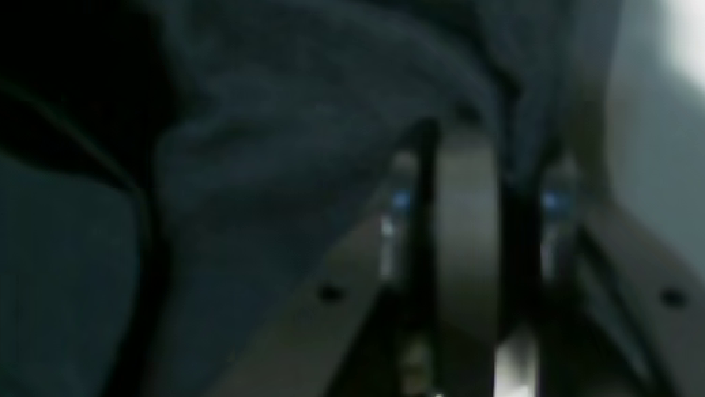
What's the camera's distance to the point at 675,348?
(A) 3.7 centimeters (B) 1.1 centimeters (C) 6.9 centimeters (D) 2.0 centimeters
(C) 6.9 centimeters
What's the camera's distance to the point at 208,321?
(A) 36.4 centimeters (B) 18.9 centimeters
(B) 18.9 centimeters
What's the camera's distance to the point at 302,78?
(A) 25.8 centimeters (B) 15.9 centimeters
(B) 15.9 centimeters
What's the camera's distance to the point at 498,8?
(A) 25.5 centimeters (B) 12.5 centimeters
(B) 12.5 centimeters
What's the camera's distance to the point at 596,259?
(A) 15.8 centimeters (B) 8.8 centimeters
(B) 8.8 centimeters
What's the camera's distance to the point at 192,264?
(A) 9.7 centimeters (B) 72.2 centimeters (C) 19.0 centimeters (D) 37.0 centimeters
(C) 19.0 centimeters
